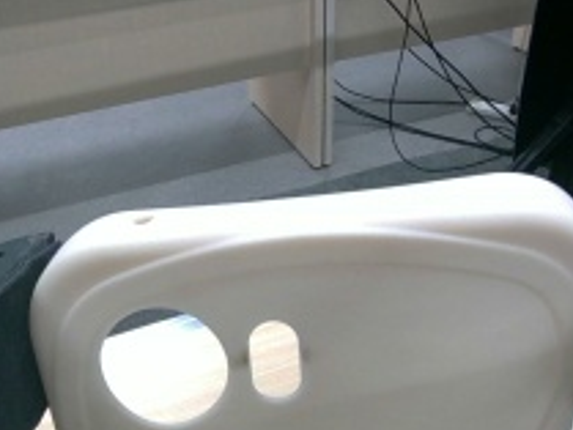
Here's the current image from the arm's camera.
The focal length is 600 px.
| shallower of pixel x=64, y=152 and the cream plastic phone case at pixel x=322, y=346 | cream plastic phone case at pixel x=322, y=346 |
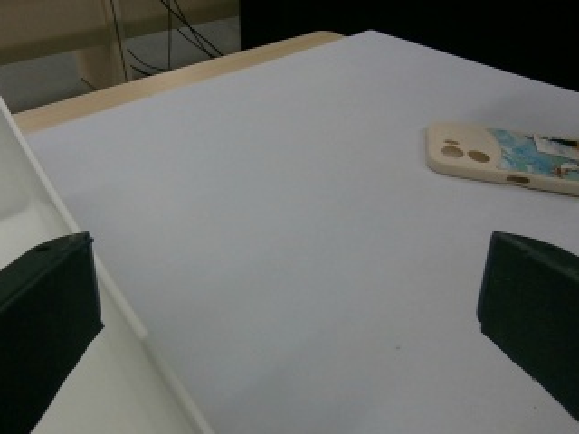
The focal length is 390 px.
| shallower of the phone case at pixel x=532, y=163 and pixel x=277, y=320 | pixel x=277, y=320 |
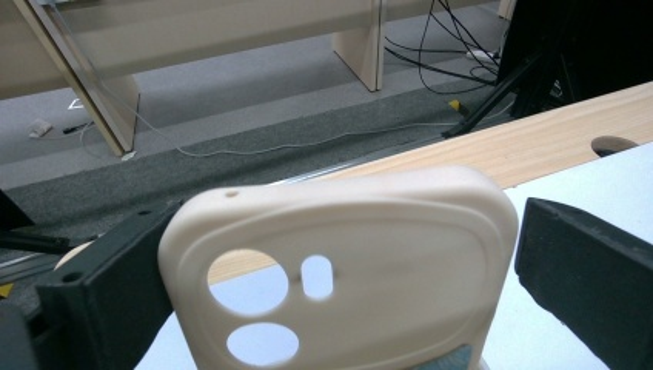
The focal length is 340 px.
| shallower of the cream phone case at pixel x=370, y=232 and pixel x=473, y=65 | cream phone case at pixel x=370, y=232 |
